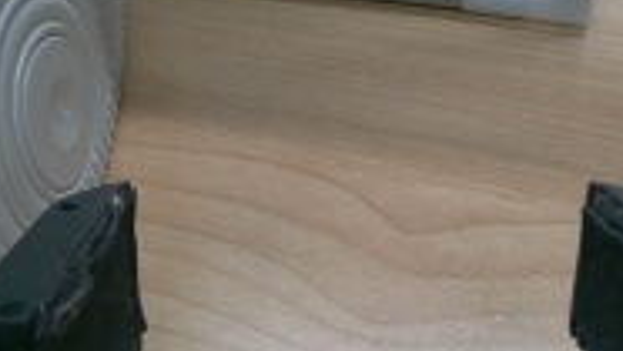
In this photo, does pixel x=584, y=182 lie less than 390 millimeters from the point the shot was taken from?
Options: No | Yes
Yes
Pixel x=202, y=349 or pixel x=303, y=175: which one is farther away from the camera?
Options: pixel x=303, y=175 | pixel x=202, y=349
pixel x=303, y=175
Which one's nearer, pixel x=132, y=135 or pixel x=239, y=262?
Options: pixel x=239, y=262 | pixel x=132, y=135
pixel x=239, y=262
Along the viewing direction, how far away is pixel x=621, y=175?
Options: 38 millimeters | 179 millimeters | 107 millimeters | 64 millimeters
179 millimeters
